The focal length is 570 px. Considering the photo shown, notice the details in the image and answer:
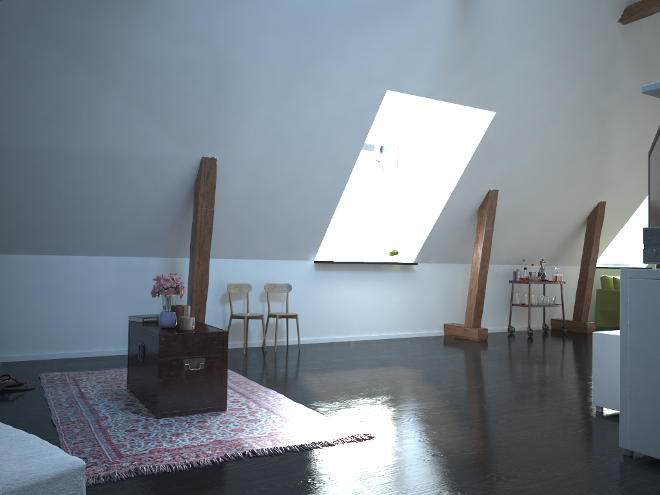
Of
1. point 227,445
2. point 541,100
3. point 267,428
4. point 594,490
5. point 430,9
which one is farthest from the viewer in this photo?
point 541,100

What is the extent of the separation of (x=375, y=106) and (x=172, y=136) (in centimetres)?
194

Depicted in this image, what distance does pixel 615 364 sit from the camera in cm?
357

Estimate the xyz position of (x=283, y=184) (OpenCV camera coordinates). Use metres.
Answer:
(-0.47, -0.64, 5.72)

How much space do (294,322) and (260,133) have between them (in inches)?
89.7

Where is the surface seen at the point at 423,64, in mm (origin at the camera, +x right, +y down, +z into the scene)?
(882, -1731, 5416)

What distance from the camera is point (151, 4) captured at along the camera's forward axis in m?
4.18

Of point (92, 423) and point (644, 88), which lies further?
point (92, 423)

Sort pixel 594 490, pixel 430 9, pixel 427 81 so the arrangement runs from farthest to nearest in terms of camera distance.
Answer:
1. pixel 427 81
2. pixel 430 9
3. pixel 594 490

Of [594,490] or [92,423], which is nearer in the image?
[594,490]

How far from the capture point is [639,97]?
22.6ft

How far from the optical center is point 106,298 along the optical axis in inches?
216

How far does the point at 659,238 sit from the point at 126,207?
424 centimetres

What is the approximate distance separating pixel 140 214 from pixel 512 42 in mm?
3973

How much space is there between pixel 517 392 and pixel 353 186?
19.5m

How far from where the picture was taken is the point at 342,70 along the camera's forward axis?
16.8 feet

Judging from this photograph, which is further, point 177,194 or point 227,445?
point 177,194

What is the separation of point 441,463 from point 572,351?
13.9 feet

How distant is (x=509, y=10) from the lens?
5.38 meters

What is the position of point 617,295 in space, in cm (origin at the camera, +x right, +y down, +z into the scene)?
(431, 72, 855)

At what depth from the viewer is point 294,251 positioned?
640 cm

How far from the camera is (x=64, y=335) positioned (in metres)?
5.30

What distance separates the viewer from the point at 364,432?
10.2 ft
